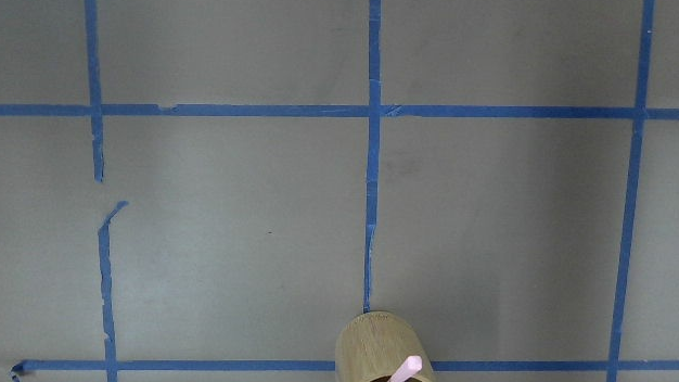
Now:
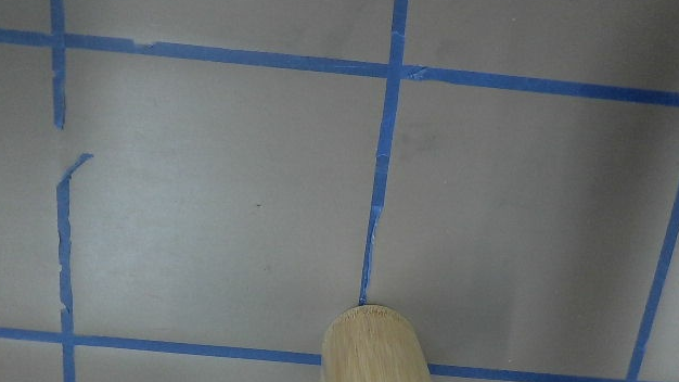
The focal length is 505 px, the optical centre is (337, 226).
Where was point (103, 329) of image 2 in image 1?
[142, 354]
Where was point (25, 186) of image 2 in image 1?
[71, 233]
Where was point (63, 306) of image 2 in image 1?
[106, 336]
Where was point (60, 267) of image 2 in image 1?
[102, 301]
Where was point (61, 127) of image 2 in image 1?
[100, 181]
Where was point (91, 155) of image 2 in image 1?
[126, 202]
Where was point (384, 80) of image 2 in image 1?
[366, 119]
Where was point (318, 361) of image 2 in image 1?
[332, 367]
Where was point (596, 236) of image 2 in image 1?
[562, 233]
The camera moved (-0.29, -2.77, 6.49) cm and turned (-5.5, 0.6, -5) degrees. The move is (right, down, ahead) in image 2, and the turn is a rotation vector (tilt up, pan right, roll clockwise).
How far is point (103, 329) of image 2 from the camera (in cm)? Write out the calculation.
Match in image 1: (142, 354)
Lens distortion: small
Without the rotation = (142, 354) rotated by (5.5, -0.6, 5) degrees = (131, 287)
Shift in y = 287 − 329 = -42 px
Pixels from centre = 287 − 226 = 61 px
Depth = (focal length × move down − pixels from centre × move ahead) ÷ shift = (505 × (-2.77) − 61 × 6.49) ÷ (-42) = (-1398.85 − 395.89) ÷ (-42) = -1794.74 ÷ (-42) = 42.7 cm
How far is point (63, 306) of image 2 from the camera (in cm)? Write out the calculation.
Match in image 1: (106, 336)
Lens distortion: small
Without the rotation = (106, 336) rotated by (5.5, -0.6, 5) degrees = (96, 266)
Shift in y = 266 − 306 = -40 px
Pixels from centre = 266 − 226 = 40 px
Depth = (focal length × move down − pixels from centre × move ahead) ÷ shift = (505 × (-2.77) − 40 × 6.49) ÷ (-40) = (-1398.85 − 259.6) ÷ (-40) = -1658.45 ÷ (-40) = 41.5 cm
